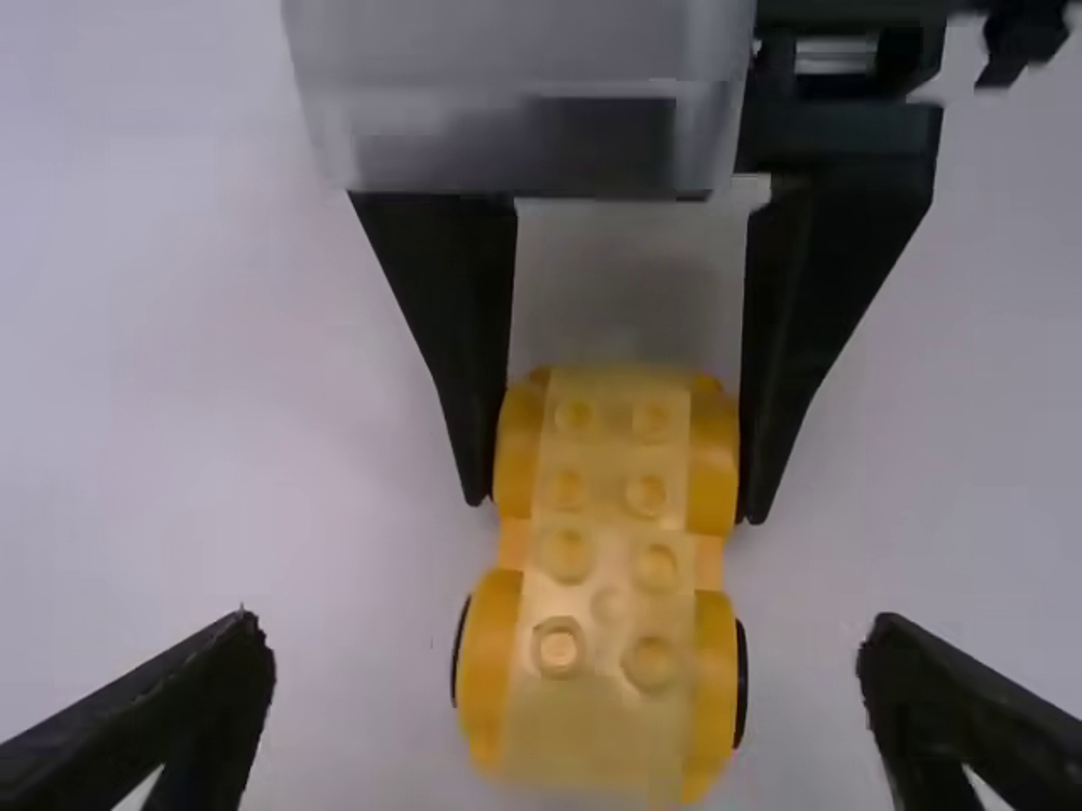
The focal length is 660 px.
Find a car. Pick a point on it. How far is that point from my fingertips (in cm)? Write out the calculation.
Where the fingertips would meet: pixel (558, 651), depth ≈ 9.5 cm
Car: pixel (609, 560), depth ≈ 13.1 cm
Ahead = object depth - fingertip depth = 13.1 - 9.5 = 3.6 cm
Right of the fingertips ≈ 1.0 cm
Down from the fingertips ≈ -0.5 cm
Straight-line distance = sqrt(ahead^2 + right^2 + down^2) = sqrt(3.6^2 + 1.0^2 + (-0.5)^2) = 3.8 cm
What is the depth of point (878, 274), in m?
0.12
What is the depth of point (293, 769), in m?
0.15
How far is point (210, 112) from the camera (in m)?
0.25
